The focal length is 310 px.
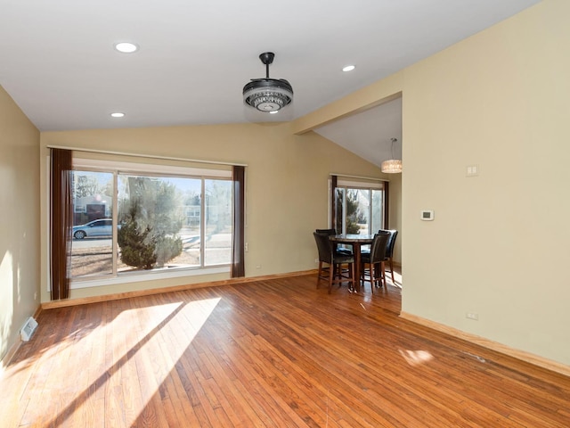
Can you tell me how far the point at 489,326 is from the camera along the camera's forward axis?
310cm

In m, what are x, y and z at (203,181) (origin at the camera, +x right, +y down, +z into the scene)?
(-1.46, -0.58, 5.47)

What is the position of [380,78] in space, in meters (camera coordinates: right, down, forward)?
(1.28, -1.82, 4.09)

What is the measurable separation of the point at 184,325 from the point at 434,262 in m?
3.07

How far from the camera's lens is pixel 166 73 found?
9.51 ft

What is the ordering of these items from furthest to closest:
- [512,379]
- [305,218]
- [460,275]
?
[305,218]
[460,275]
[512,379]

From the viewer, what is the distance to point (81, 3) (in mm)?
1726

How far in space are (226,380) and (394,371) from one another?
1.43 meters

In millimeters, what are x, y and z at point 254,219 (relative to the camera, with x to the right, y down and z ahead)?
(-600, 113, 5965)

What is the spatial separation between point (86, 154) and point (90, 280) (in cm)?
186

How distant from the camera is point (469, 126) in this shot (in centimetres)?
325

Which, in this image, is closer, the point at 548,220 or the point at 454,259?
the point at 548,220

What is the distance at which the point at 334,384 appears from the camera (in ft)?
8.00

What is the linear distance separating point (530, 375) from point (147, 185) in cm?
526

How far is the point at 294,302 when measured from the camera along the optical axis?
4.60 metres

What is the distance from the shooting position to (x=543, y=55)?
2.71 m

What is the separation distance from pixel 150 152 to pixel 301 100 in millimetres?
2567

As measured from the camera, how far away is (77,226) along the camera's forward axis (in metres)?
4.48

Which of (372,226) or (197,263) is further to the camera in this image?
(372,226)

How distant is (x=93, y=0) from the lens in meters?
1.72

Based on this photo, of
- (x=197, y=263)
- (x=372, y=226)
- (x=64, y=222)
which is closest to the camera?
(x=64, y=222)

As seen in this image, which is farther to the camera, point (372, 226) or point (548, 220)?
point (372, 226)

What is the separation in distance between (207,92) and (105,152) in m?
2.05
